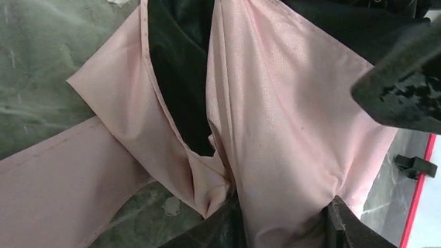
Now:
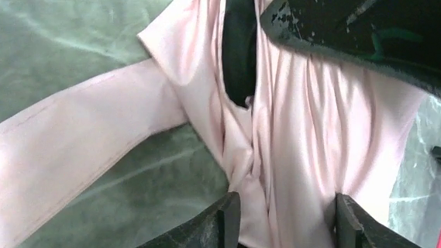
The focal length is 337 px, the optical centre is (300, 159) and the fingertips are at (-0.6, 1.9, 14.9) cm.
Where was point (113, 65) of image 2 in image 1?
[20, 125]
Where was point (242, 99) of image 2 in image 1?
[206, 143]
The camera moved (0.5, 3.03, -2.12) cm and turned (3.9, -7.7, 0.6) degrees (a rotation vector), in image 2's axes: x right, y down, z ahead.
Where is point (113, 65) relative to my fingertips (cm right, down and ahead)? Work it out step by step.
Match in image 1: (20, 125)
Lens distortion: small
Without the rotation = (20, 125) rotated by (-3.9, 7.7, -0.6) degrees = (90, 153)
Parallax in y = 153 - 65 = 88 px
Pixels from centre = 153 - 159 = -6 px
Depth = (focal length * move down - pixels from centre * move ahead) / parallax = (337 * 3.03 - (-6) * (-2.12)) / 88 = (1021.11 - 12.72) / 88 = 1008.39 / 88 = 11.5 cm
Right of the camera = (x - centre x) * depth / focal length = (113 - 300) * 11.5 / 337 = -6.4 cm
Down from the camera = (y - centre y) * depth / focal length = (65 - 159) * 11.5 / 337 = -3.2 cm
Offset = (right, down, depth) - fingertips = (-6.4, -3.2, 11.5) - (-0.6, 1.9, 14.9) = (-5.8, -5.1, -3.4) cm
Between the fingers? no
